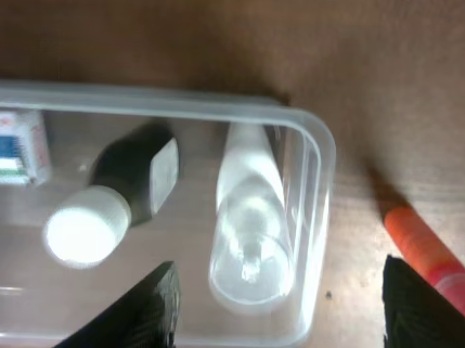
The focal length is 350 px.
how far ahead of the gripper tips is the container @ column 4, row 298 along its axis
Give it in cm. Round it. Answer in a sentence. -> Moving straight along its axis, the tool tip reaches the level of the container @ column 4, row 298 after 15 cm.
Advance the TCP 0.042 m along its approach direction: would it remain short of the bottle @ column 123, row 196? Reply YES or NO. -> YES
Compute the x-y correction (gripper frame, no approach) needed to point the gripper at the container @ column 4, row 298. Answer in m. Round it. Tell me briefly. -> Move 0.23 m to the left and 0.17 m down.
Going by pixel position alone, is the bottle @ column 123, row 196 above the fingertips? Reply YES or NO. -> YES.
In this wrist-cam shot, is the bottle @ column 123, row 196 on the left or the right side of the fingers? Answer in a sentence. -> To line up with the bottle @ column 123, row 196, the gripper must shift left.
